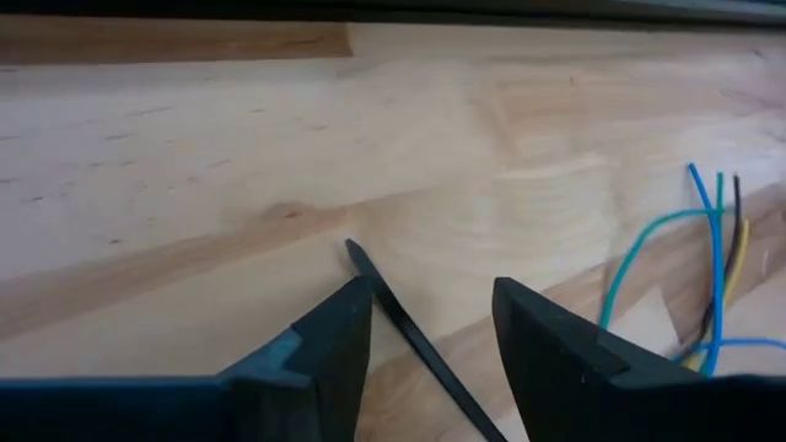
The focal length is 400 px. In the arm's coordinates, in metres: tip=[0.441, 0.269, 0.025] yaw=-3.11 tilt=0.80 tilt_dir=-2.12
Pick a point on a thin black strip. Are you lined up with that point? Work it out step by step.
Thin black strip: at (412, 332)
Where the gripper would land if it went straight down: (413, 297)
Offset right in the picture ~ 0.000 m
Offset up in the picture ~ -0.010 m
Picture right, in the arm's axes = (cos(yaw), sin(yaw)) = (cos(-3.11), sin(-3.11)) = (-1.000, -0.032)
Picture up, in the arm's axes = (-sin(yaw), cos(yaw)) = (0.032, -1.000)
Move = offset right * picture right + offset up * picture up = 0.000 * (-1.000, -0.032) + (-0.010) * (0.032, -1.000) = (0.000, 0.010) m
Goal = tip + move = (0.441, 0.269) + (0.000, 0.010) = (0.441, 0.279) m
Length of the move = sqrt(0.000**2 + 0.010**2) = 0.010 m
Lined up (within 0.02 m)? 0.010 < 0.02, so yes
